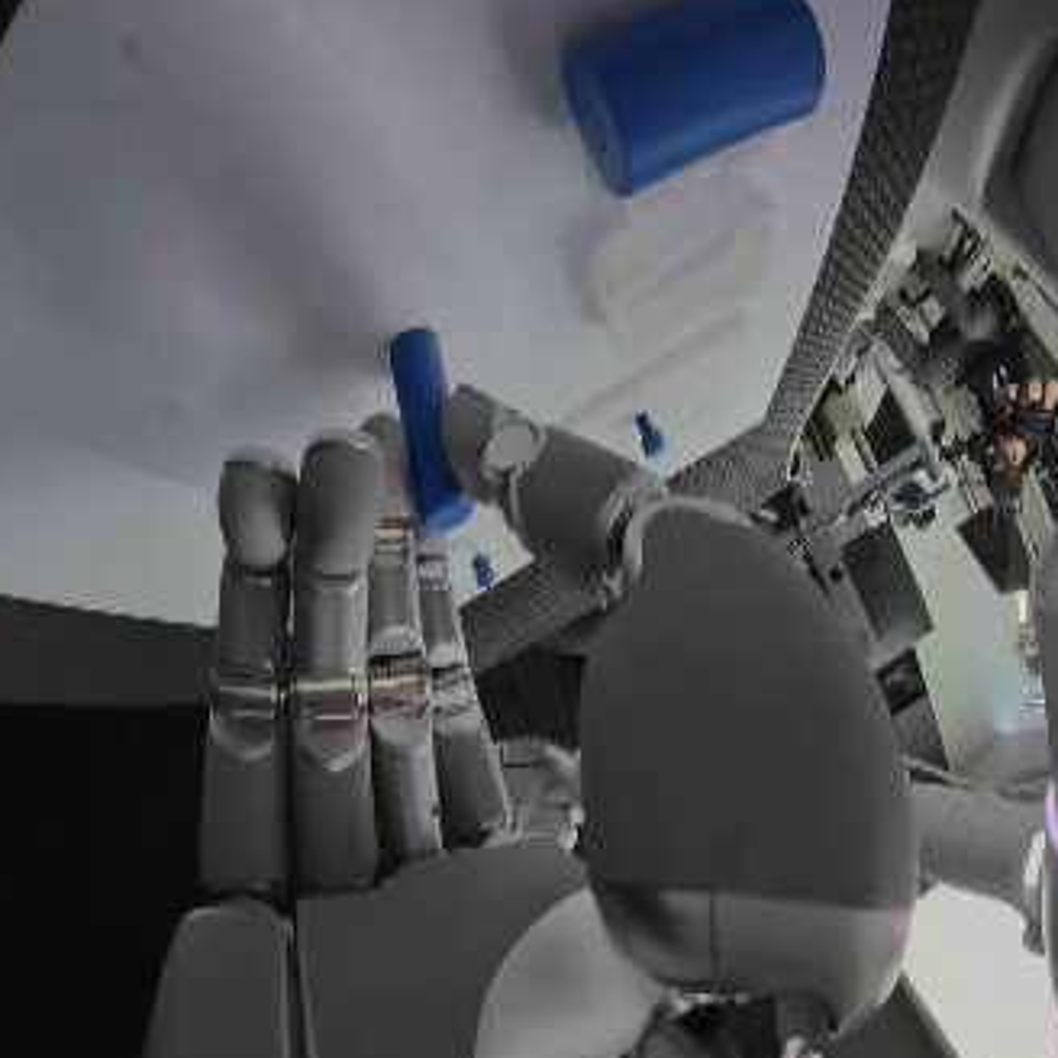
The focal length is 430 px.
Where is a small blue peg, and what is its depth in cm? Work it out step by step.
Pixel: (424, 424)
Edge pixels: (407, 330), (448, 526)
Apparent size = sqrt((448 - 407)^2 + (526 - 330)^2) = 200 px
True size ≈ 5.0 cm
Depth = focal length * true size / apparent size = 430 * 5.0 / 200 = 10.8 cm
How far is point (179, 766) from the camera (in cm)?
29.9
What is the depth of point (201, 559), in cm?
17.0
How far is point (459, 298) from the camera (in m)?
0.13
